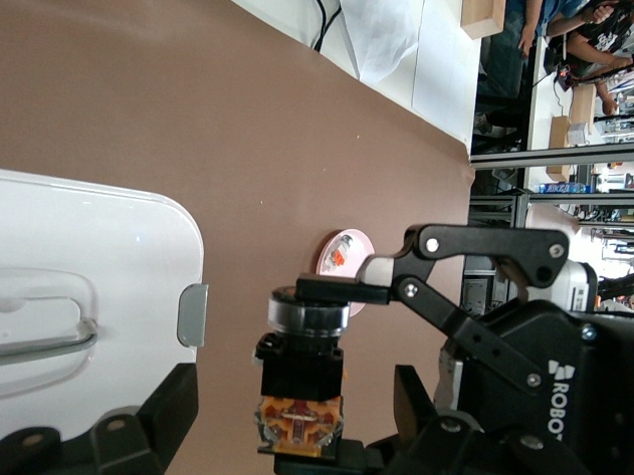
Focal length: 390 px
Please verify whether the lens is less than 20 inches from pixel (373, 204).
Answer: No.
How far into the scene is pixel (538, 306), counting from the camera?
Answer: 6.6 inches.
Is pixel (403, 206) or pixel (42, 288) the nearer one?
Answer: Pixel (42, 288).
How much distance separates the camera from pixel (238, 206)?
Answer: 23.9 inches.
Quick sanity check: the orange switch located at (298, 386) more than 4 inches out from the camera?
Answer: Yes.
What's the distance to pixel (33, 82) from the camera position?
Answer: 16.2 inches.
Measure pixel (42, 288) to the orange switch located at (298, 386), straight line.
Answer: 10.1 inches.
